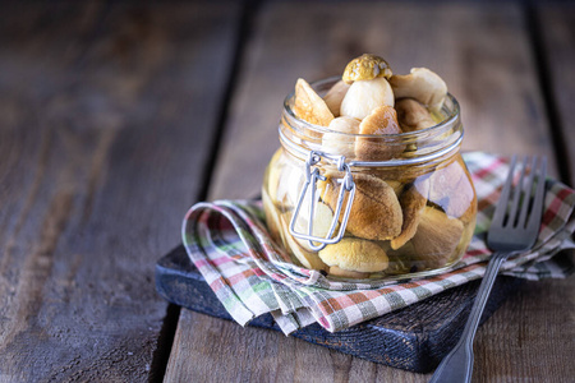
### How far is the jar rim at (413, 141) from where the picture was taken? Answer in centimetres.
47.1 cm

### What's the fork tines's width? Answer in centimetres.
2.2 cm

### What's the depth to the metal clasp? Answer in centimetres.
46.9 cm

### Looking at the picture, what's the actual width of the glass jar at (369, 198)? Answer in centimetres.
9.7 cm

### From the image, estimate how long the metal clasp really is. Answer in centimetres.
4.3 cm

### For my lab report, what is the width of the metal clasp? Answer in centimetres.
2.3 cm

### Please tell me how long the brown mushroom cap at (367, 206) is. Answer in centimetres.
4.1 cm

